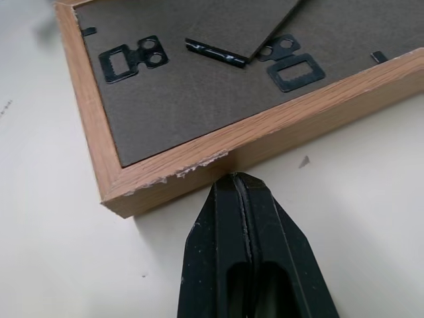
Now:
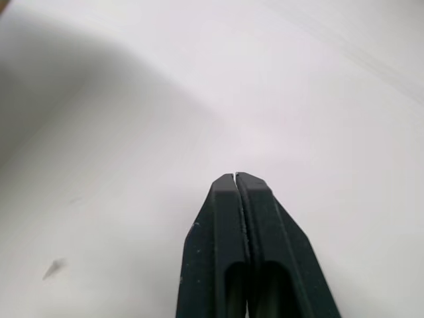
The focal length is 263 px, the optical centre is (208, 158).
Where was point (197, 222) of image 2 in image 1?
on the gripper
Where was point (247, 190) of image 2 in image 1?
on the gripper
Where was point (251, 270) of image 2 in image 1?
on the gripper
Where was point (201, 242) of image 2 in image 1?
on the gripper
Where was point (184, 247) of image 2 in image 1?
on the gripper
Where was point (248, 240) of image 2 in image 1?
on the gripper
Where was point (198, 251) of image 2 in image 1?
on the gripper
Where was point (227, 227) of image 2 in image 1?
on the gripper
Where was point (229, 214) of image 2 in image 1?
on the gripper
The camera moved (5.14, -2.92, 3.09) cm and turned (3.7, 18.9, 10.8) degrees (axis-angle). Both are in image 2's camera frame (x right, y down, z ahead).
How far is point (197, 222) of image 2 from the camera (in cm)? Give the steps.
In image 1: it moves with the camera, so can't triangulate
Depth ≈ 6.9 cm
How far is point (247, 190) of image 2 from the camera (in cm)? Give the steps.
In image 1: it moves with the camera, so can't triangulate
Depth ≈ 7.5 cm
